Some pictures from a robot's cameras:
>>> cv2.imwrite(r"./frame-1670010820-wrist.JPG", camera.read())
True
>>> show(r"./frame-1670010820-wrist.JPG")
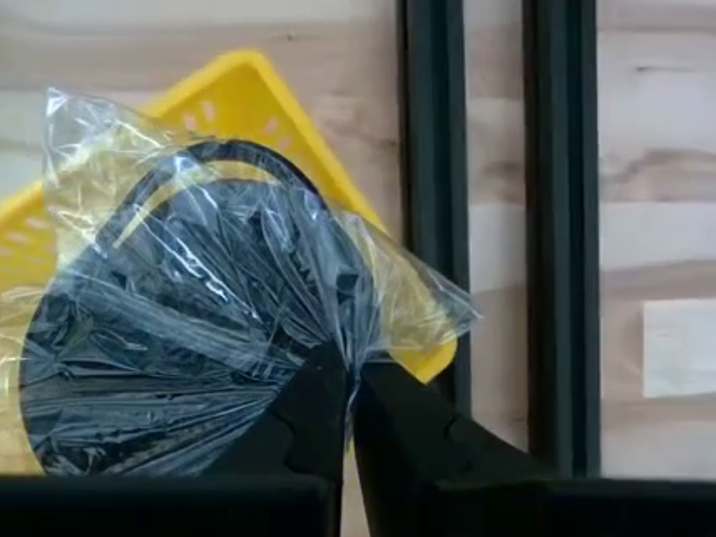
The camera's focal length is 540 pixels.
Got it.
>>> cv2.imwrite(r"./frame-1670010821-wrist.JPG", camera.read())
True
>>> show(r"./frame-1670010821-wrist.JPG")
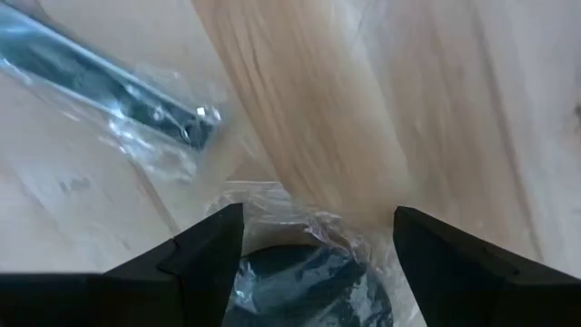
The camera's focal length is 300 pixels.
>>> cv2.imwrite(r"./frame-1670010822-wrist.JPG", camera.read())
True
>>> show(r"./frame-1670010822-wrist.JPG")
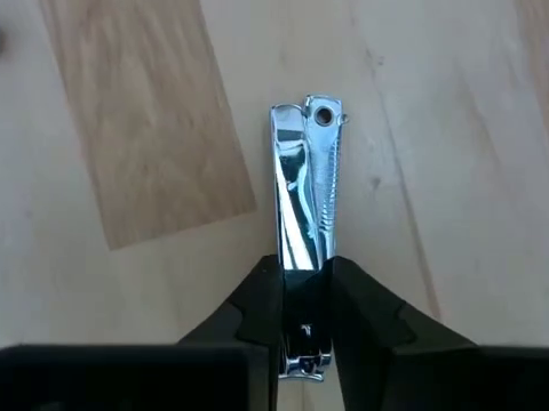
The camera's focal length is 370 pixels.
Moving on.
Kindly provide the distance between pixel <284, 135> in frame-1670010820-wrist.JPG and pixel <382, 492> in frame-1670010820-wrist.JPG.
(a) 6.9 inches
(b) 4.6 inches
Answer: b
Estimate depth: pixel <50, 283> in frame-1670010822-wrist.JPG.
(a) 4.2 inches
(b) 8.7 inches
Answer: a
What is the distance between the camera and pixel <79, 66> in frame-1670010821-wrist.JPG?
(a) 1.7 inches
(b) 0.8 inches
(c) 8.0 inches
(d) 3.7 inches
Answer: d
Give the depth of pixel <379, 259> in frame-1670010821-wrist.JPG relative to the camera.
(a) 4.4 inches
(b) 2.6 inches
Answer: a
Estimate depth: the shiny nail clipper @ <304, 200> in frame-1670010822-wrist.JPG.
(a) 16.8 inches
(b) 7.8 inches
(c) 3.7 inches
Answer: c
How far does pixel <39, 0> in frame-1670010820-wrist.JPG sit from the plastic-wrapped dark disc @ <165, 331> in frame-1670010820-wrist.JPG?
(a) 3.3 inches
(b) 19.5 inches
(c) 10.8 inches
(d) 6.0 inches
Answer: d
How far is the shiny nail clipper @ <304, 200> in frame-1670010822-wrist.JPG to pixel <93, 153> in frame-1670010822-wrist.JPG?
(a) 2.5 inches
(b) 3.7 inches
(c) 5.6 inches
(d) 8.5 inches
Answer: a
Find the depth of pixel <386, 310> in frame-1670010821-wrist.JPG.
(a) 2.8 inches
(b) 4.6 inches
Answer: b
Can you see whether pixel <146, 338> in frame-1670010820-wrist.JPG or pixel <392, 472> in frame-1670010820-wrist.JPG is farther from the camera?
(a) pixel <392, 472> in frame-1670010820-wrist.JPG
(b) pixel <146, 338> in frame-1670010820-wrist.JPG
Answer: b
